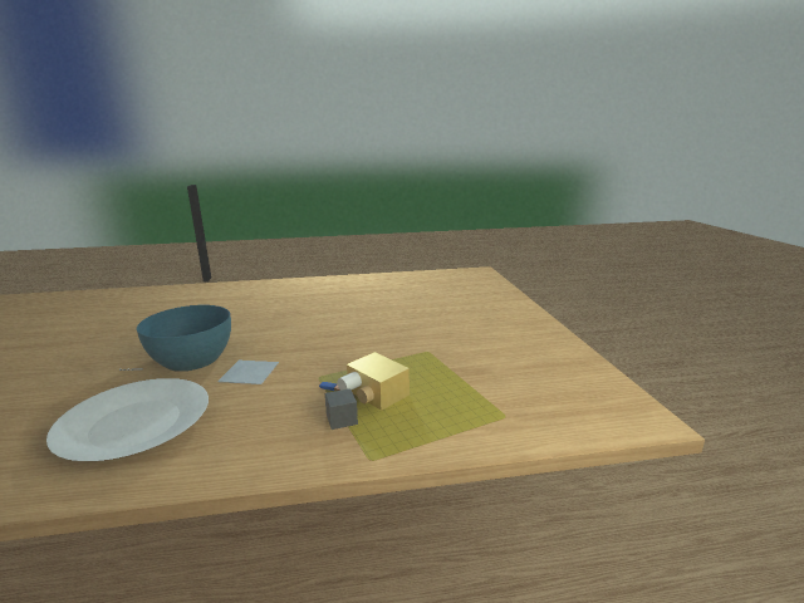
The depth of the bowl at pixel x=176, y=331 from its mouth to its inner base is 3.5 inches.
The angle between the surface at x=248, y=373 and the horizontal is 0°.
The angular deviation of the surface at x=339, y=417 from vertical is 0°.
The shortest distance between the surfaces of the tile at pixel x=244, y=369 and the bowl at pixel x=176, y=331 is 1.5 inches.
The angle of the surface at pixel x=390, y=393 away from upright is 0°.
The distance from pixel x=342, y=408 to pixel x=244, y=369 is 12.1 inches.
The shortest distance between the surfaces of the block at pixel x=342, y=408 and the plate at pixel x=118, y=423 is 8.0 inches.
